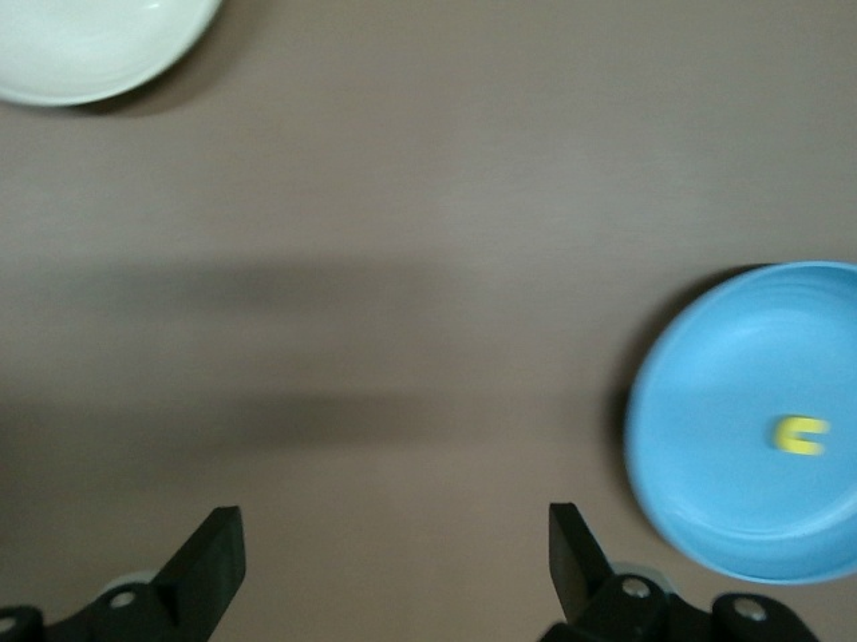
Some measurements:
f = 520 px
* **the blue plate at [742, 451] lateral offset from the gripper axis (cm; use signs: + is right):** +20.7
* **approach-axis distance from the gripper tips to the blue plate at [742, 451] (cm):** 15.3
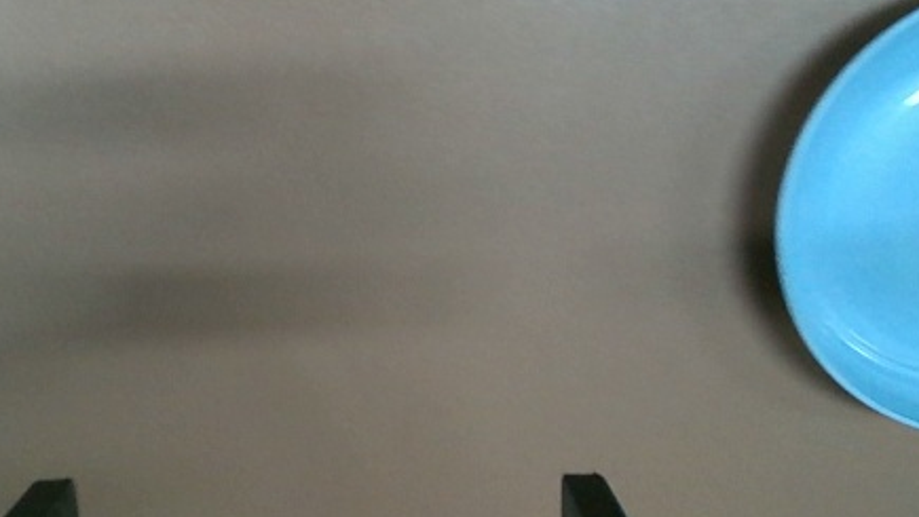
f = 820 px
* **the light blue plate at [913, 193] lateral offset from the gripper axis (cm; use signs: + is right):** +24.5
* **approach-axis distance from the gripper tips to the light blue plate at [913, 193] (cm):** 19.0
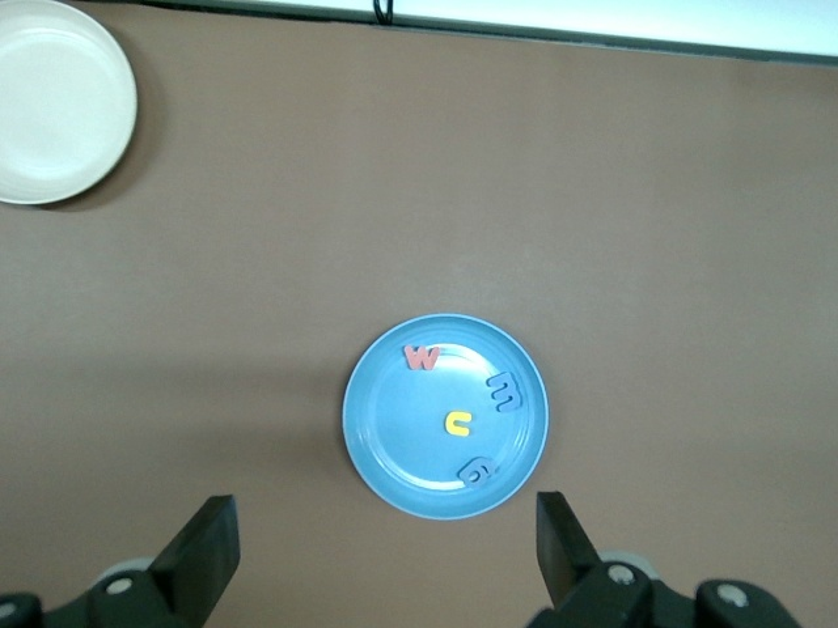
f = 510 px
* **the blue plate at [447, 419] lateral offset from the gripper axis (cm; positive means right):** +3.9
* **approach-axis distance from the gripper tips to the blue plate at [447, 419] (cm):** 32.6
